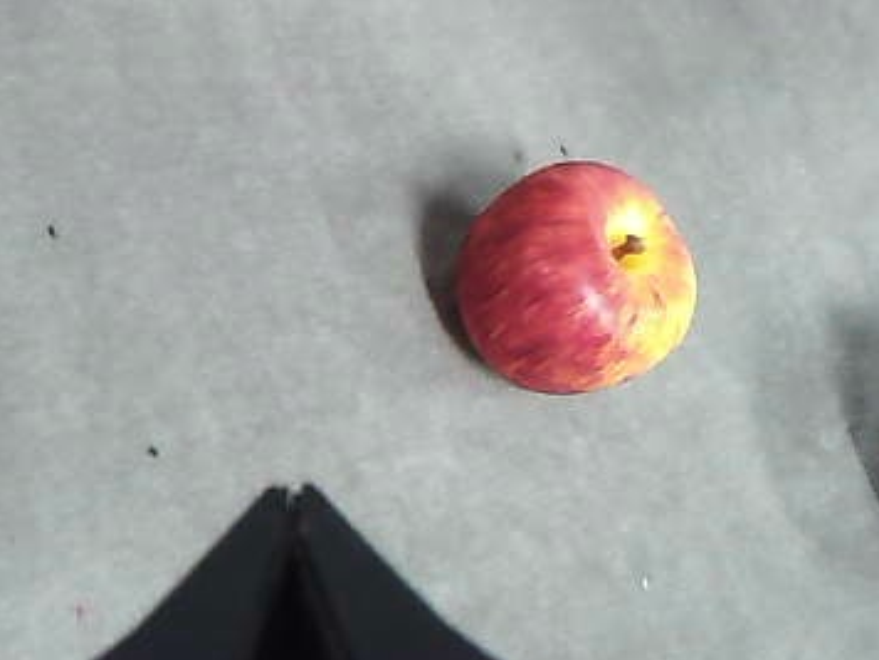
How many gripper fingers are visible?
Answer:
Two fingers
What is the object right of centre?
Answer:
A red and yellow apple
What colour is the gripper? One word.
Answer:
Black
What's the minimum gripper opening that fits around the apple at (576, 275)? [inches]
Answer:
~3.0 inches
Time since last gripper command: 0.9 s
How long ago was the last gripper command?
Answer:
The last gripper command was 0.9 s ago.
